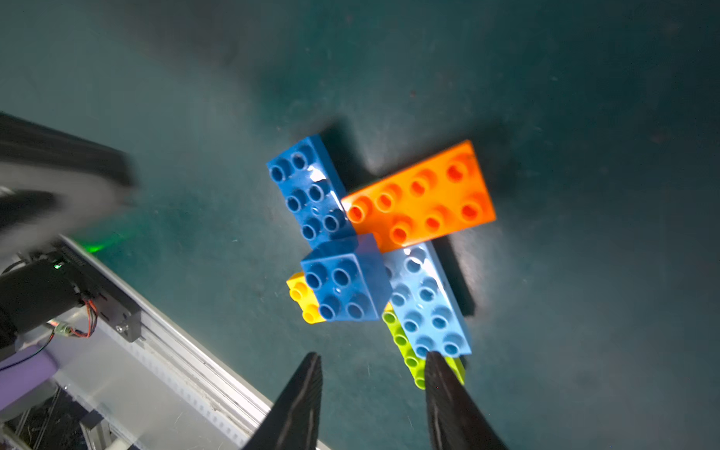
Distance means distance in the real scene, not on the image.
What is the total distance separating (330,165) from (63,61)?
10.11 inches

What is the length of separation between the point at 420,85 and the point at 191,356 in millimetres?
367

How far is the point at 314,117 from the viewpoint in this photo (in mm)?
147

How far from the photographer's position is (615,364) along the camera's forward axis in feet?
0.44

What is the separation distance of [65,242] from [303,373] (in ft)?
1.39

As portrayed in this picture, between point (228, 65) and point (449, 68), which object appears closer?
point (449, 68)

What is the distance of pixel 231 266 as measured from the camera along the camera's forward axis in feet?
0.74

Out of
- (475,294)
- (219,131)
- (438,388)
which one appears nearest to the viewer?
(438,388)

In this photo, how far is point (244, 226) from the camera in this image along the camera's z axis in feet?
0.66

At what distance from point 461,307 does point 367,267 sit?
2.79 inches

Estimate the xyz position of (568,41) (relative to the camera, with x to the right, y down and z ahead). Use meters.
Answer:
(0.079, -0.065, 0.098)

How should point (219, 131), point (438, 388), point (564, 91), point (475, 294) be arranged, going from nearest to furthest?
point (438, 388)
point (564, 91)
point (475, 294)
point (219, 131)

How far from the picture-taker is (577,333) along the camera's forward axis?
0.14 m

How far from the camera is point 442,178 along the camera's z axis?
0.11m

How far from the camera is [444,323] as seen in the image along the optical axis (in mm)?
139

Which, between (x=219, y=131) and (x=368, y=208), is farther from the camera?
(x=219, y=131)

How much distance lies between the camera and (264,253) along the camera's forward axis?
0.20 m

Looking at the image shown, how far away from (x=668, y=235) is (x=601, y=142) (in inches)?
1.85

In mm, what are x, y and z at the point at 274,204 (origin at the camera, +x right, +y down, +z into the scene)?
(-59, -13, 181)

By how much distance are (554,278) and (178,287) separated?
1.051 feet

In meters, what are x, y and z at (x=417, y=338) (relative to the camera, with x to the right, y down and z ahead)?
(0.033, 0.060, 0.150)

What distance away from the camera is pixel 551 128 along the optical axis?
109mm
